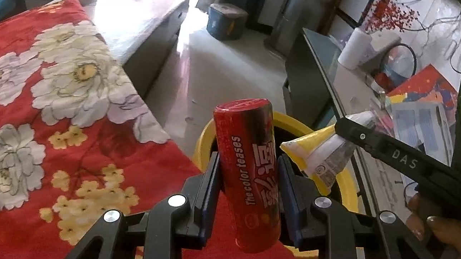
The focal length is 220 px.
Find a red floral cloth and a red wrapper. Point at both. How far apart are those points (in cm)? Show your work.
Red floral cloth: at (64, 141), depth ≈ 17.0 cm
Red wrapper: at (244, 123), depth ≈ 9.8 cm
Difference across the image ≈ 19.9 cm
Depth difference = 17.0 - 9.8 = 7.2 cm
Distance = sqrt(difference across the image^2 + depth difference^2) = sqrt(19.9^2 + 7.2^2) = 21.2 cm
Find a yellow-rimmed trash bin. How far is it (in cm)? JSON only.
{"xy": [288, 128], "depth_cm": 41.6}
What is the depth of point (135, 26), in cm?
70.1
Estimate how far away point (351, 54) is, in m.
0.946
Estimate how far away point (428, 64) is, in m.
0.705
